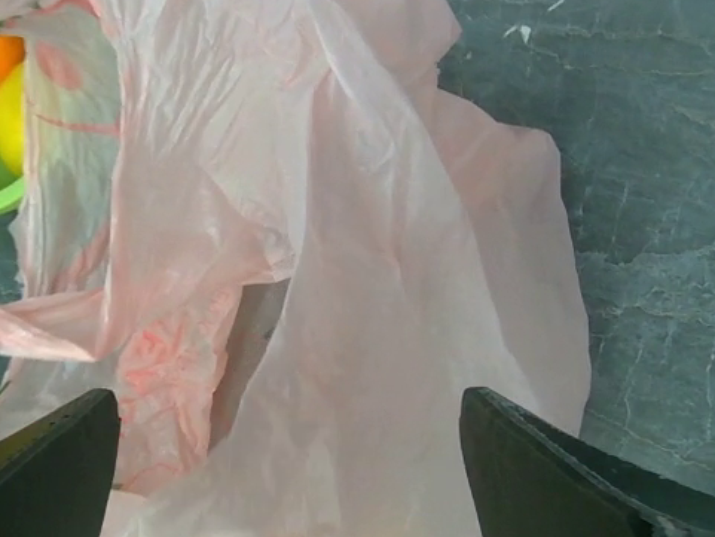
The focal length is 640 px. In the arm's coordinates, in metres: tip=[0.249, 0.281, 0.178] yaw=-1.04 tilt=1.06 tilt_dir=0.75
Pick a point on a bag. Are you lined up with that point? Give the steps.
Bag: at (303, 200)
Where the gripper would land if lowered straight down: (304, 402)
Offset right in the image ≈ 0.004 m
Offset up in the image ≈ 0.049 m
Image right, in the arm's axes = (cos(yaw), sin(yaw)) = (cos(-1.04), sin(-1.04)) = (0.506, -0.862)
Image up, in the arm's axes = (-sin(yaw), cos(yaw)) = (0.862, 0.506)
Move = offset right * image right + offset up * image up = 0.004 * (0.506, -0.862) + 0.049 * (0.862, 0.506) = (0.044, 0.021) m
New position = tip + move = (0.249, 0.281) + (0.044, 0.021) = (0.293, 0.302) m
Length of the move = sqrt(0.044^2 + 0.021^2) = 0.049 m
Lined up (within 0.02 m)? 0.049 >= 0.02, so no
